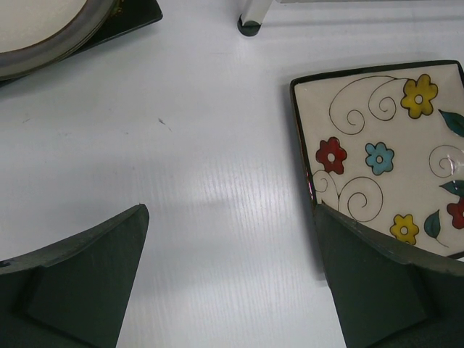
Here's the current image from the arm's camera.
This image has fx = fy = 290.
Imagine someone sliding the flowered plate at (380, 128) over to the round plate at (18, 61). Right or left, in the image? Left
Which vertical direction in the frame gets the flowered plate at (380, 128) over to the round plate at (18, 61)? Up
